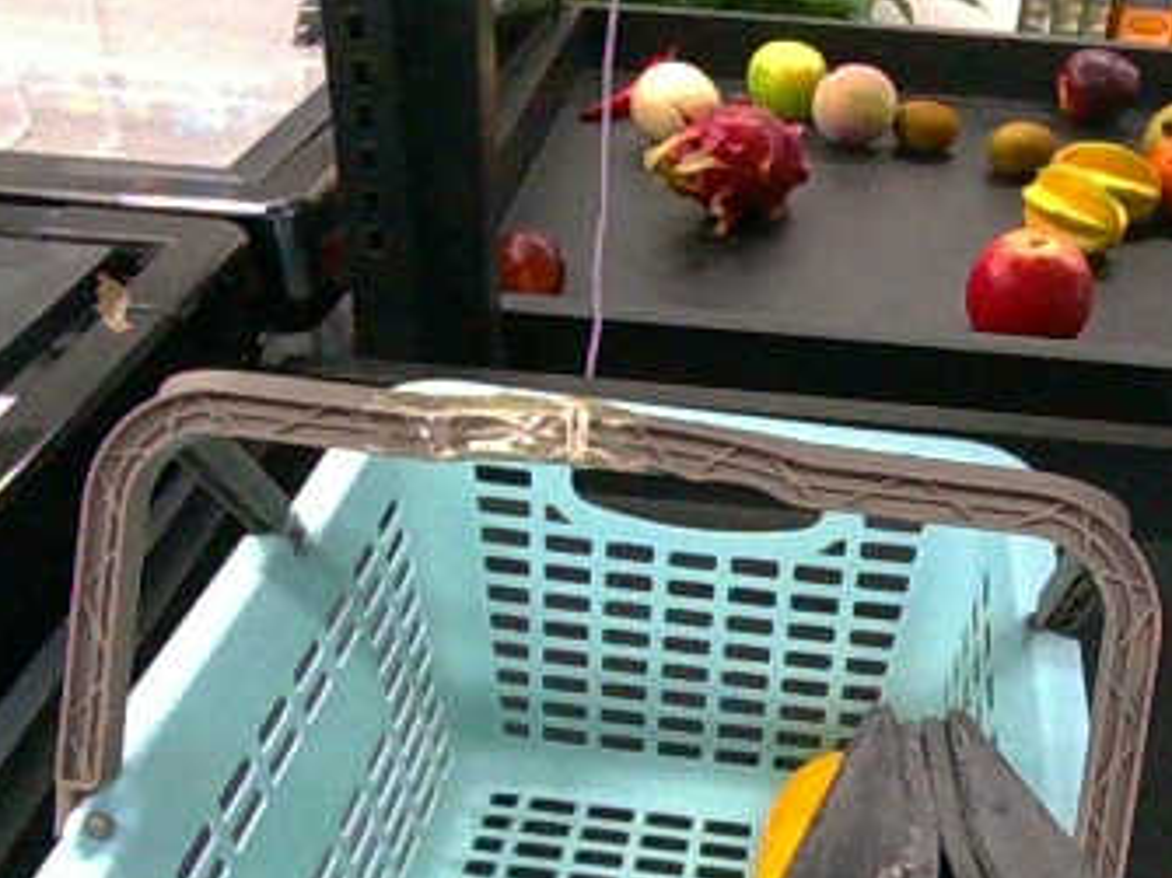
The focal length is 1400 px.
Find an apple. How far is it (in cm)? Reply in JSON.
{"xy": [1030, 288], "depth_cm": 105.1}
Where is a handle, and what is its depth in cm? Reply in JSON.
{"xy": [204, 404], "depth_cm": 37.1}
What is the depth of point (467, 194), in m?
0.844
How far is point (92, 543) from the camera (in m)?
0.378
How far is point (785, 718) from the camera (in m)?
0.656
